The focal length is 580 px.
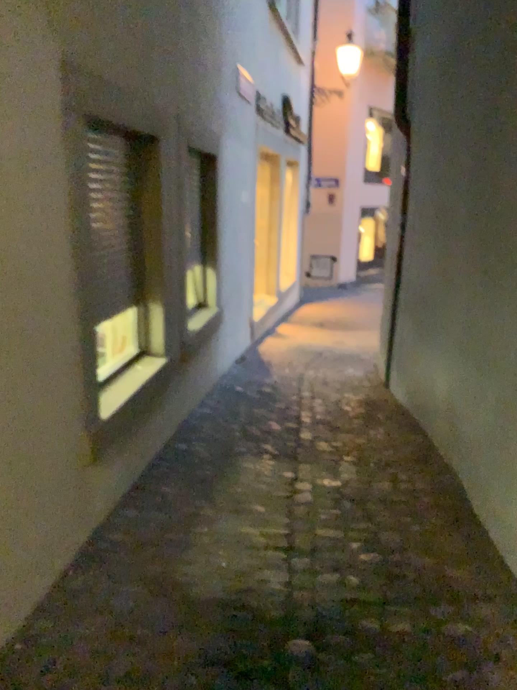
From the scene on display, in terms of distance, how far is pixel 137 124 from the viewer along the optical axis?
264cm

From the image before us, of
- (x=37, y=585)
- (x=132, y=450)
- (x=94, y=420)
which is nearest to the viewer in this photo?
(x=37, y=585)

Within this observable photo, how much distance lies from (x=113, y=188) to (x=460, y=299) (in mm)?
1838

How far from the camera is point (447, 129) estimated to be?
3285 mm

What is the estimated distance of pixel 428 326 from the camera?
371 cm

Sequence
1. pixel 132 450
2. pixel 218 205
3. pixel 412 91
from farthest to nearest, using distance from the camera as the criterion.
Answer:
pixel 218 205 → pixel 412 91 → pixel 132 450

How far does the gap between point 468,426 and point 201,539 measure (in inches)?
54.9

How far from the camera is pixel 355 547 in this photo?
238cm

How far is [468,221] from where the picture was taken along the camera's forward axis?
291cm

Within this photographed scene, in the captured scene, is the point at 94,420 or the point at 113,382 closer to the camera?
the point at 94,420

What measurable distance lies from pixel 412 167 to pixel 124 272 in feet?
7.87

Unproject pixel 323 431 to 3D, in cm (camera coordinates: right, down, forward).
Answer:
(43, 61, 377)

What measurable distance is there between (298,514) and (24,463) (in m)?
1.31

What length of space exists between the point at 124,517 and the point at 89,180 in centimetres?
142

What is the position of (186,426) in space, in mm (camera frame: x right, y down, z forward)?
(-457, 564, 3695)

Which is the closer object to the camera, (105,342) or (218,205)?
(105,342)

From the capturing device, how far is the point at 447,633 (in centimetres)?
187

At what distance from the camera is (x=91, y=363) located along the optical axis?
2271 mm

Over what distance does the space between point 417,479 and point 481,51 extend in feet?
7.01

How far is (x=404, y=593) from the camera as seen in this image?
208cm

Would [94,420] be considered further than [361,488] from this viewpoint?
No

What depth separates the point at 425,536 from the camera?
96.7 inches

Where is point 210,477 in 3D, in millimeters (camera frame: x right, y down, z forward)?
(-244, 718, 2980)
